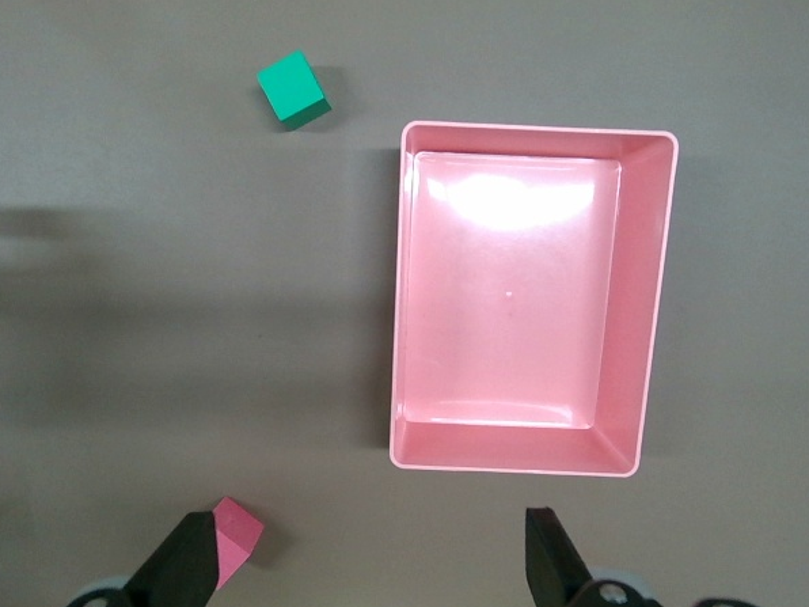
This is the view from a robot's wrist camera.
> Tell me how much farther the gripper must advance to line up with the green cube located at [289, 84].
361 millimeters.
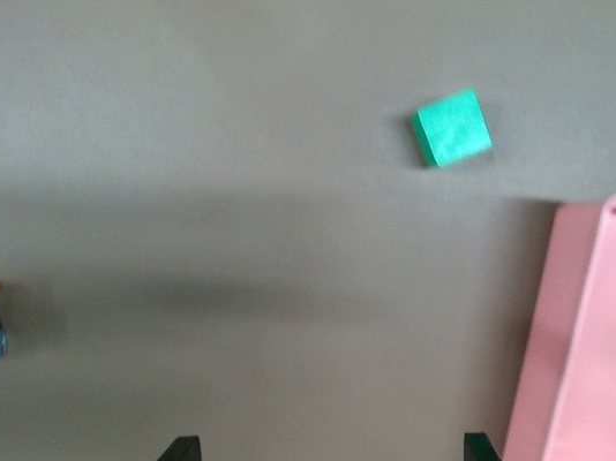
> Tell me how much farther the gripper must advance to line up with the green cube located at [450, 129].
214 millimeters.
